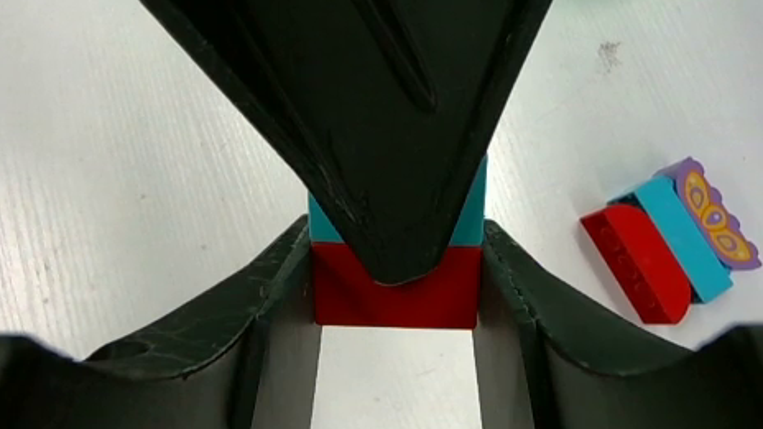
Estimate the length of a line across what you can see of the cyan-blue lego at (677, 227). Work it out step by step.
Physical size ≈ 6.3 cm
Opposite edges: (648, 181), (720, 295)
Size in the image = √((720 − 648)² + (295 − 181)²) = 135 px
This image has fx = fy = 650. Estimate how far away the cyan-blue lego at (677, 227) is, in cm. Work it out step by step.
Depth = focal length × physical size / size in the image = 650 × 6.3 / 135 = 30.3 cm
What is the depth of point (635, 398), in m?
0.044
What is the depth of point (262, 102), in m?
0.095
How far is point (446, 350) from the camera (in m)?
0.316
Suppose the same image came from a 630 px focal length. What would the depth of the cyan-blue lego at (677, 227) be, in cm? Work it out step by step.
Depth = focal length × physical size / size in the image = 630 × 6.3 / 135 = 29.4 cm
